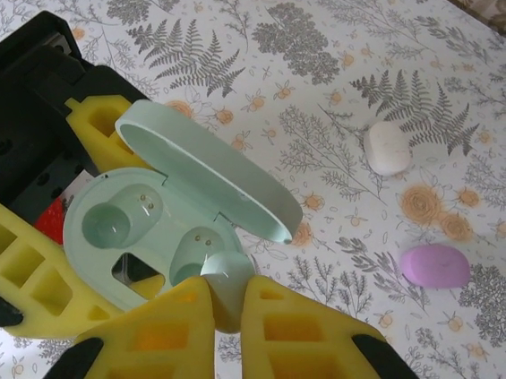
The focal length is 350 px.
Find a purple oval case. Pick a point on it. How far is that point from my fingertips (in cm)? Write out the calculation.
Where the fingertips would meet: at (226, 296), depth ~ 9.3 cm
Purple oval case: at (431, 266), depth ~ 33.5 cm
Ahead = object depth - fingertip depth = 33.5 - 9.3 = 24.2 cm
Right of the fingertips ~ 20.1 cm
Down from the fingertips ~ 6.4 cm
Distance = sqrt(ahead**2 + right**2 + down**2) = sqrt(24.2**2 + 20.1**2 + 6.4**2) = 32.1 cm
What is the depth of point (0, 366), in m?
0.323
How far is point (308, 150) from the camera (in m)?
0.400
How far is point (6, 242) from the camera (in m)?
0.106
